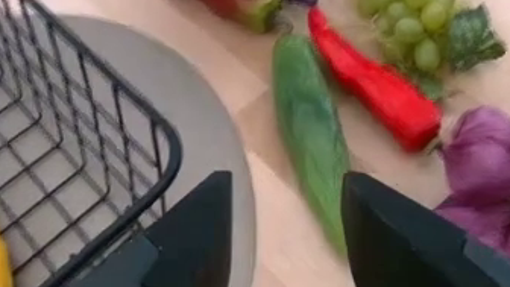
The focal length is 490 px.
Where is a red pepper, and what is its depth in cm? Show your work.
Position in the image: (407, 113)
Edge pixels: (308, 15), (433, 140)
Size in pixels = √((433 − 308)² + (140 − 15)²) = 177 px
True size ≈ 12.3 cm
Depth = focal length × true size ÷ size in pixels = 490 × 12.3 ÷ 177 = 34.1 cm
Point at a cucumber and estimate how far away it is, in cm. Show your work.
Position in the image: (308, 126)
Edge pixels: (287, 152), (342, 136)
Size in pixels = √((342 − 287)² + (152 − 136)²) = 57 px
True size ≈ 3.7 cm
Depth = focal length × true size ÷ size in pixels = 490 × 3.7 ÷ 57 = 31.8 cm
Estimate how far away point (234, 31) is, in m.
0.399
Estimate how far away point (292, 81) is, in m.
0.329
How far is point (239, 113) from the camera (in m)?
0.355
